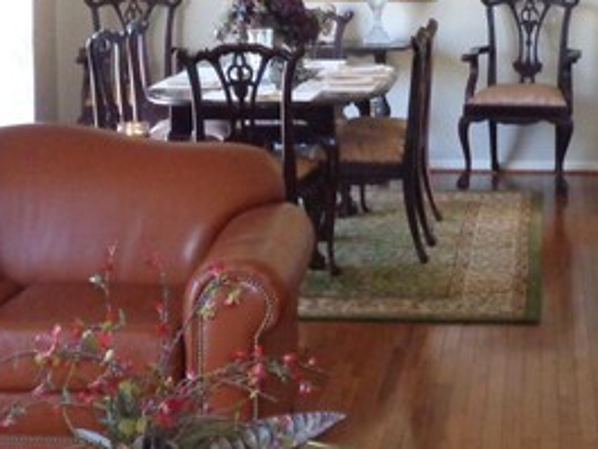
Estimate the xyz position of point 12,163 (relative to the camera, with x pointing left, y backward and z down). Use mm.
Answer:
(830, -4776, -177)

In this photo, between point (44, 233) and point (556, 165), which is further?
point (556, 165)

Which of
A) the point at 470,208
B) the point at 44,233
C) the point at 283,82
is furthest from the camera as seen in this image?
the point at 470,208

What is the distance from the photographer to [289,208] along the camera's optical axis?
15.3ft

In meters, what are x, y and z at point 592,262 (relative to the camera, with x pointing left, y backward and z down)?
(-1.22, -6.80, 0.16)

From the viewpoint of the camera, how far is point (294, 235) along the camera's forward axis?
4440mm

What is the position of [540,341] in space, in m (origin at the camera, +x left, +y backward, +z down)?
(-0.82, -5.62, 0.40)

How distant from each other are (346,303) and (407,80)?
3.16 meters

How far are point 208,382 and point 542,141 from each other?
6440 mm

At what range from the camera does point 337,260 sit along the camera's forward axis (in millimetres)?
6847

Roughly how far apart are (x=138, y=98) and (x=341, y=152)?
1427 mm

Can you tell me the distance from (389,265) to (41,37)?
3.13m

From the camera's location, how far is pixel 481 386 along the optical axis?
512cm

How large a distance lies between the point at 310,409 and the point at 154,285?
0.66m

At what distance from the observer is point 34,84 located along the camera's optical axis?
8724 mm

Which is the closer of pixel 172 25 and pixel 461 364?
pixel 461 364

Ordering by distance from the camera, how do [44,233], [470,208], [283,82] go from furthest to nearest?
1. [470,208]
2. [283,82]
3. [44,233]

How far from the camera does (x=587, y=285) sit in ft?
21.0

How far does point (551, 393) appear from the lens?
16.5ft

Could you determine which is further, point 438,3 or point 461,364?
point 438,3

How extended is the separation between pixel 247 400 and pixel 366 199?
14.7 feet

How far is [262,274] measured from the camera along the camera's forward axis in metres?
4.04

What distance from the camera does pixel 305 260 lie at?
14.4ft
